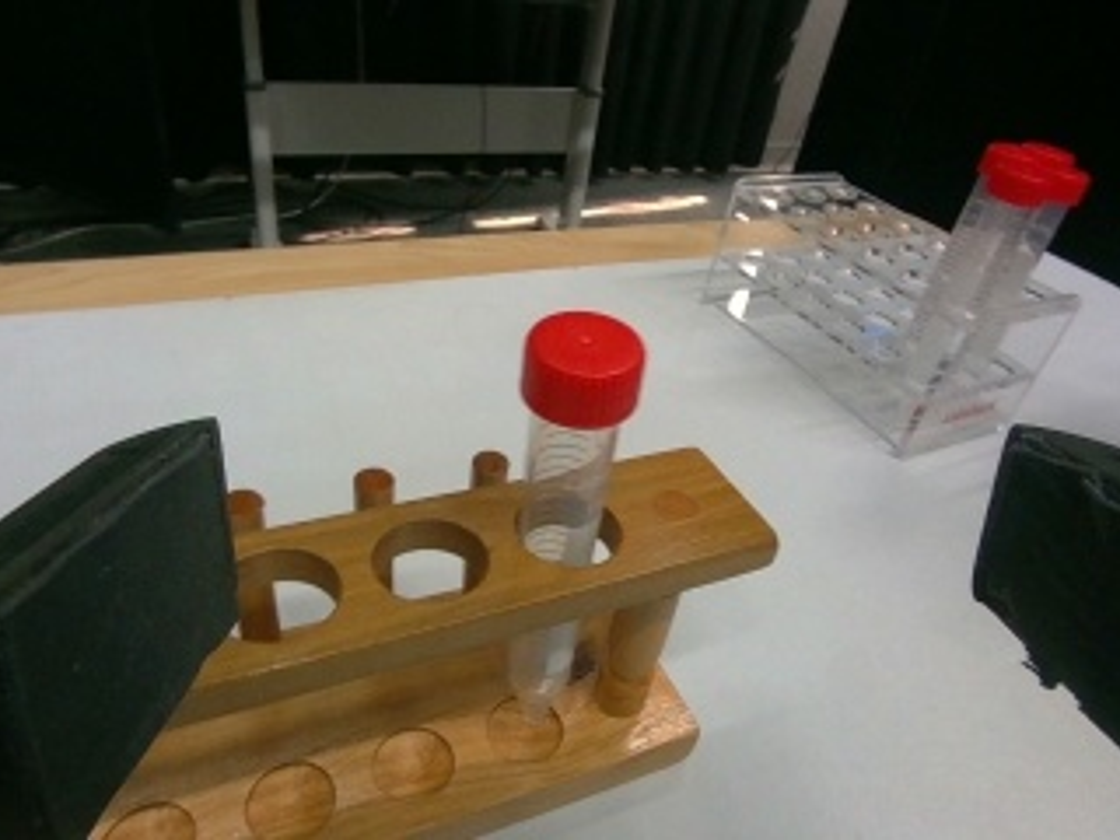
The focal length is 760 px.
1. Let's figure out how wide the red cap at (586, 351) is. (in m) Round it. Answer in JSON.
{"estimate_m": 0.02}
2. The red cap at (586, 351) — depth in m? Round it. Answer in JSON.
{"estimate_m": 0.13}
